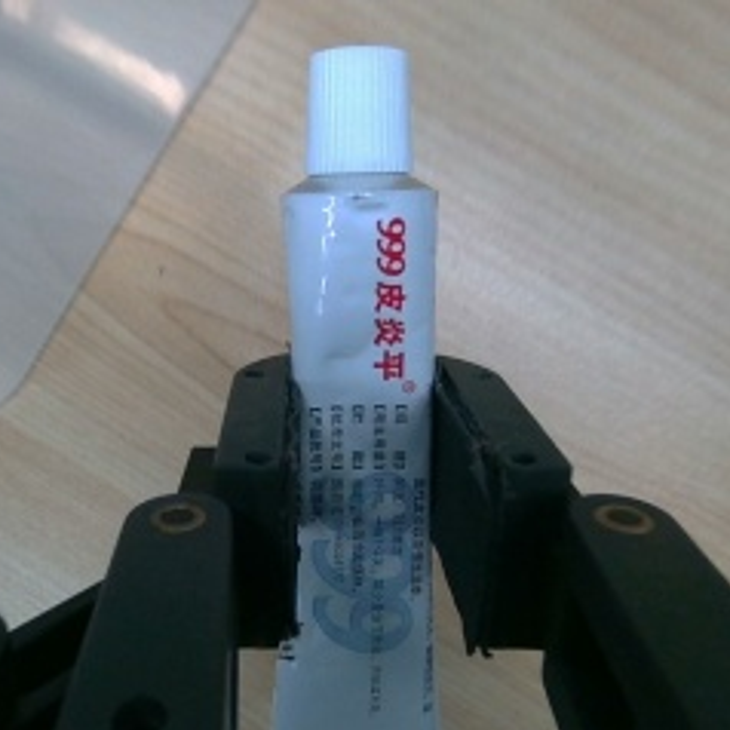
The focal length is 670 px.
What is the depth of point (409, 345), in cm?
9.4
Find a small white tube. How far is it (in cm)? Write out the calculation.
Position in the image: (354, 688)
Edges: (302, 391), (430, 391)
Span in pixels = 430 - 302 = 128 px
Real span: about 1.9 cm
Depth = focal length * real span / span in pixels = 670 * 1.9 / 128 = 9.9 cm
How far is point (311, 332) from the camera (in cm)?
9.4
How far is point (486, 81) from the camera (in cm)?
16.1
